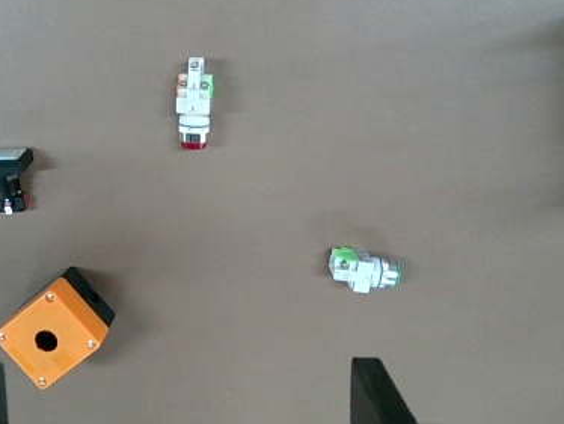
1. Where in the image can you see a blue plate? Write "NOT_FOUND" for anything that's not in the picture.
NOT_FOUND
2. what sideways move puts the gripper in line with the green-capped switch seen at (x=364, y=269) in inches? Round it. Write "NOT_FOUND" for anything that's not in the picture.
6 in to the right
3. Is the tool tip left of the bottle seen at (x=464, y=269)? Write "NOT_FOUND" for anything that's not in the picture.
NOT_FOUND
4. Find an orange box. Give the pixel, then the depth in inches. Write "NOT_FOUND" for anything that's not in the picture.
(x=55, y=328), 21 in
